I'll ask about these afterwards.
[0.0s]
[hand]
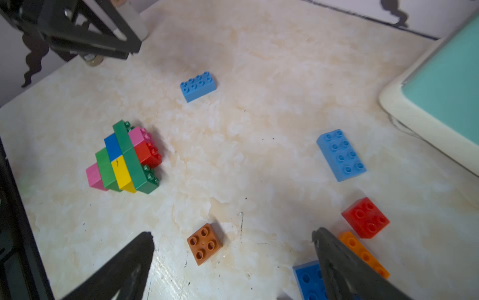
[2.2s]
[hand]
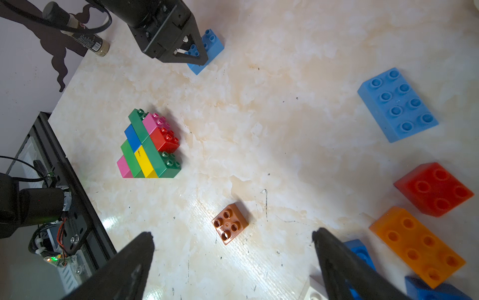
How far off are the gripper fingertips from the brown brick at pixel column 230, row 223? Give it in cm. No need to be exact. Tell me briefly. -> Straight-line range from the fingertips to the brown brick at pixel column 230, row 223: 12 centimetres.
